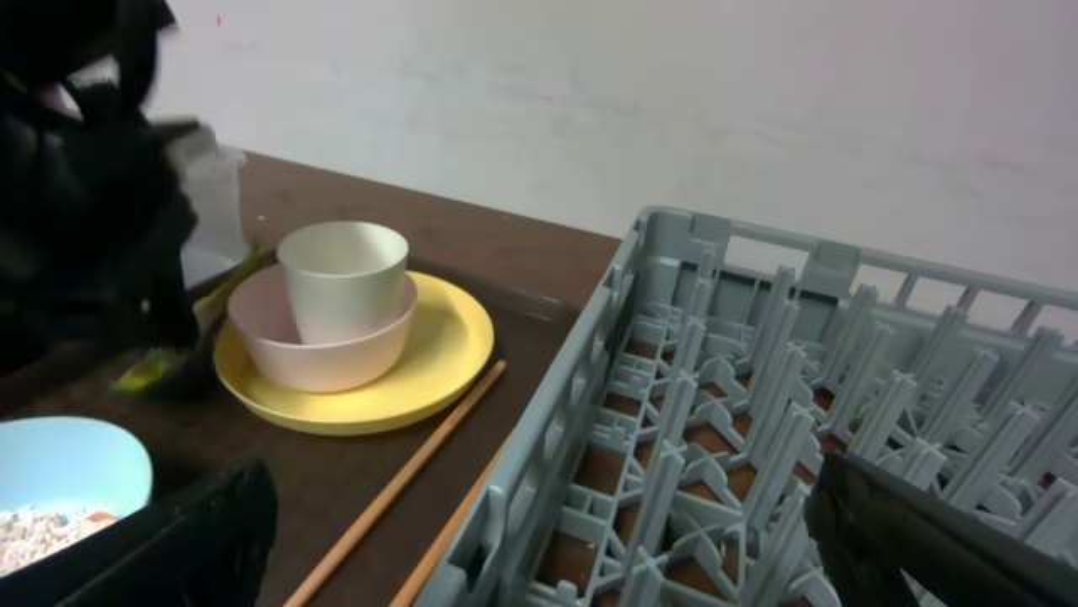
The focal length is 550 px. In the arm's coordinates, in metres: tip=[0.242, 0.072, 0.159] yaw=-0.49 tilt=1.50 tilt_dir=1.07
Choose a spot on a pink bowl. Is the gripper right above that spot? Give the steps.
Pink bowl: at (320, 353)
Where the gripper would land: below the picture
Offset right in the picture: about -0.117 m
Offset up in the picture: about 0.198 m
Picture right, in the arm's axes = (cos(yaw), sin(yaw)) = (cos(-0.49), sin(-0.49)) = (0.882, -0.471)
Picture up, in the arm's axes = (-sin(yaw), cos(yaw)) = (0.471, 0.882)
Move = offset right * picture right + offset up * picture up = -0.117 * (0.882, -0.471) + 0.198 * (0.471, 0.882) = (-0.010, 0.230) m
Target = tip + move = (0.242, 0.072) + (-0.010, 0.230) = (0.232, 0.302) m
Distance to move = sqrt((-0.010)^2 + 0.230^2) = 0.230 m
Lined up (within 0.02 m)? 0.230 >= 0.02, so no
